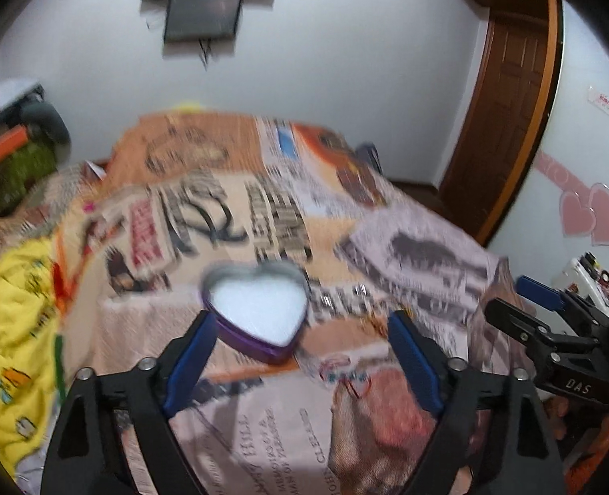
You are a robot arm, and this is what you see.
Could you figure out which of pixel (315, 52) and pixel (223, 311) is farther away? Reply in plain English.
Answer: Probably pixel (315, 52).
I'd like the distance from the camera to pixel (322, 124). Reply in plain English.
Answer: The depth is 149.0cm.
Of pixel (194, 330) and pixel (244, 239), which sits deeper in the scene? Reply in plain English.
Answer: Pixel (244, 239) lies farther out.
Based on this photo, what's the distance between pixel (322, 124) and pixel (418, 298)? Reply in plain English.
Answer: About 149.1cm.
